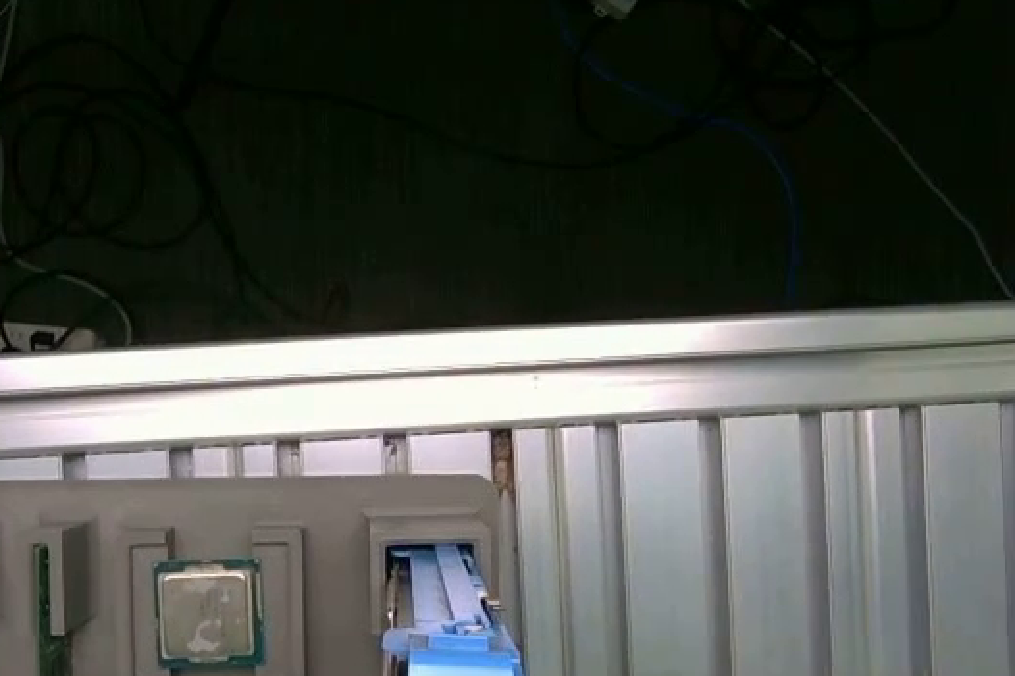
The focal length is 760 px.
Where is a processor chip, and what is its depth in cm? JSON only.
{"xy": [207, 598], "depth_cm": 26.4}
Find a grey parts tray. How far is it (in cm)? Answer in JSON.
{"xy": [31, 572], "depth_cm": 27.1}
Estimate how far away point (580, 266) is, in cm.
113.8
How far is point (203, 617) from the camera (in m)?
0.265
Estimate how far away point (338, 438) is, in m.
0.286
